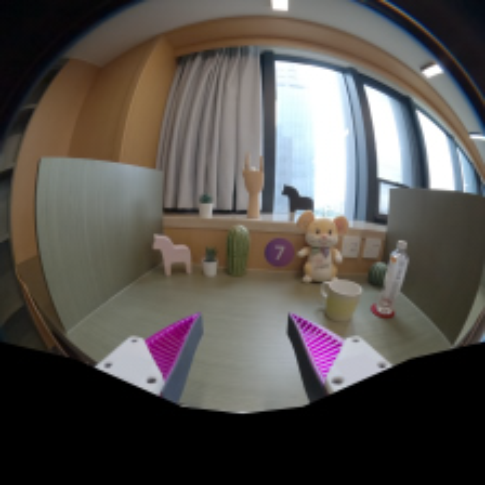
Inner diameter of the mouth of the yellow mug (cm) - 8.5 centimeters
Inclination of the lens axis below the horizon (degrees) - 13 deg
